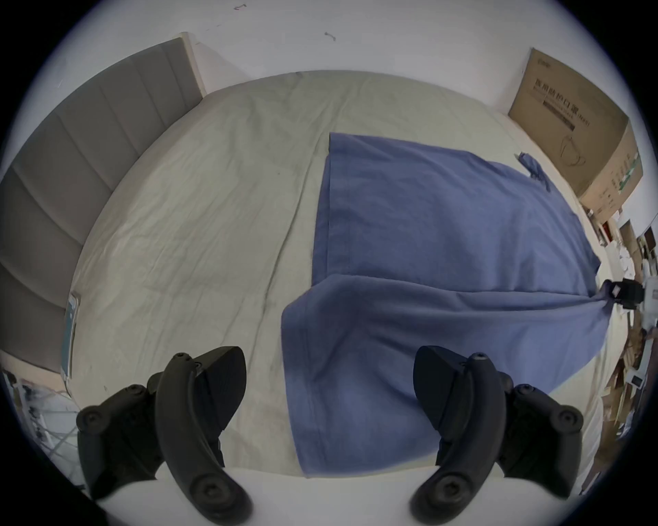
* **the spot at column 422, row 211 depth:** 18.4 centimetres
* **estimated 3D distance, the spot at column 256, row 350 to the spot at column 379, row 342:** 9.3 centimetres
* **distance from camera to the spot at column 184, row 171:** 23.9 centimetres
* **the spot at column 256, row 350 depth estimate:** 13.2 centimetres
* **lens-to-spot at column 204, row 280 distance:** 15.7 centimetres
